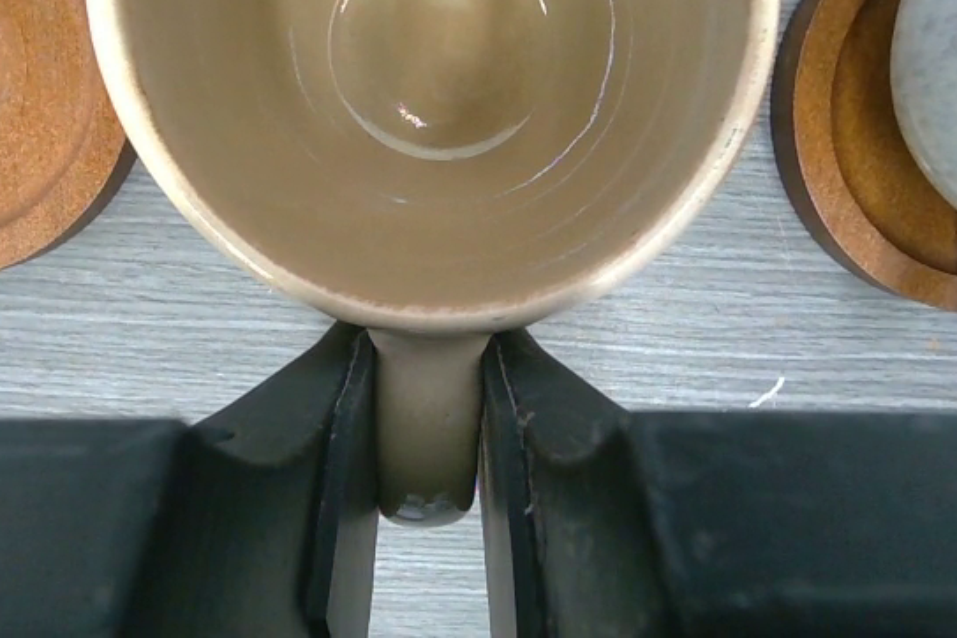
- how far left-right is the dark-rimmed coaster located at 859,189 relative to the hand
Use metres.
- Just about 0.109 m right.
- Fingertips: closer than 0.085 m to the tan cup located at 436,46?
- yes
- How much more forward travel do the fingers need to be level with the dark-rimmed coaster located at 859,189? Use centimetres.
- That'd be 3.7 cm.
